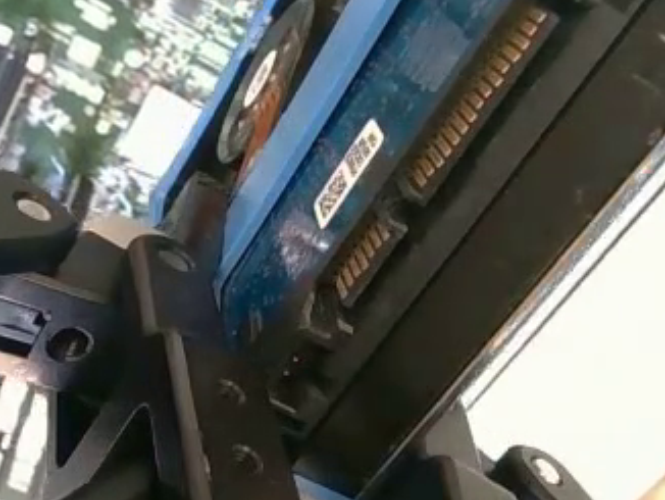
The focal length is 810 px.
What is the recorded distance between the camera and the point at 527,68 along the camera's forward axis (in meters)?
0.092

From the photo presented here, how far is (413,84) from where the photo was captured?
0.338 ft

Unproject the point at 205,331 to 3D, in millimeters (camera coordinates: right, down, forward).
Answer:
(-16, 10, 97)

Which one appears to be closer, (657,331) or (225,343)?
(225,343)

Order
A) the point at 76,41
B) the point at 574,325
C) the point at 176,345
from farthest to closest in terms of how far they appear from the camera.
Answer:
the point at 574,325, the point at 76,41, the point at 176,345

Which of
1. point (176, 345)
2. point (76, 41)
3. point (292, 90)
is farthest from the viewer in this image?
point (76, 41)

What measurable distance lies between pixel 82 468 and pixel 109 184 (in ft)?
1.237

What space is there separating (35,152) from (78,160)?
0.079ft

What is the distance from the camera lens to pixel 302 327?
0.103 m

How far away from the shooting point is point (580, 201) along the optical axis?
0.091 metres

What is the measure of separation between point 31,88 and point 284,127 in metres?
0.336

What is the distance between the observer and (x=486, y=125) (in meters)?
0.094

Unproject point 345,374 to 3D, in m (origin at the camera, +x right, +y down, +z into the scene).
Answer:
(0.002, 0.016, 0.103)

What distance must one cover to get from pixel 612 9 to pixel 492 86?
0.014m

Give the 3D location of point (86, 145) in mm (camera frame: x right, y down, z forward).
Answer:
(-137, -58, 439)

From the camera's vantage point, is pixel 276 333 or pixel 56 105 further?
pixel 56 105

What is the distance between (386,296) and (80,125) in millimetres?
371

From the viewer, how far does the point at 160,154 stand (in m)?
0.444

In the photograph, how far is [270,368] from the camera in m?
0.107

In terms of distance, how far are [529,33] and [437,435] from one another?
53mm

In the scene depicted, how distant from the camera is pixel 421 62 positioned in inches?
4.08

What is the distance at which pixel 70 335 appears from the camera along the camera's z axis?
10.3 cm

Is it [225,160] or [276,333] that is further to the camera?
[225,160]
